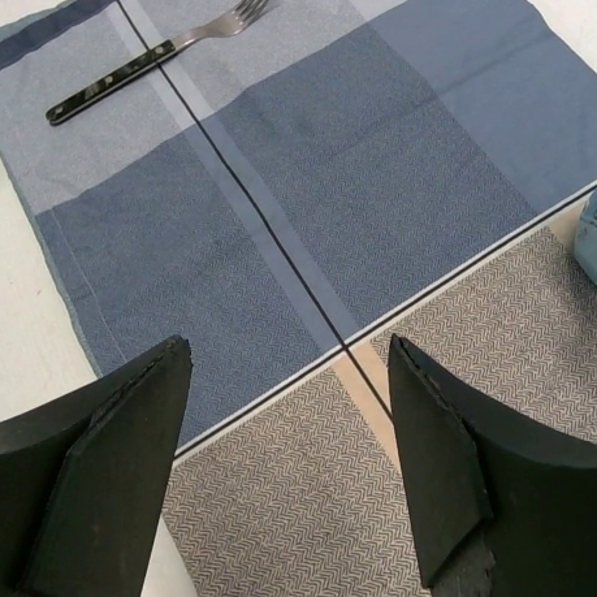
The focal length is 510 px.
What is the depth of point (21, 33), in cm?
43.5
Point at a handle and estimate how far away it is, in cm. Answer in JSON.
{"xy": [163, 51], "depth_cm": 41.0}
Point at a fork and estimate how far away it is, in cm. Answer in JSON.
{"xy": [236, 21], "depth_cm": 41.6}
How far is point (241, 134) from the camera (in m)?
0.38
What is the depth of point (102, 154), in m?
0.39
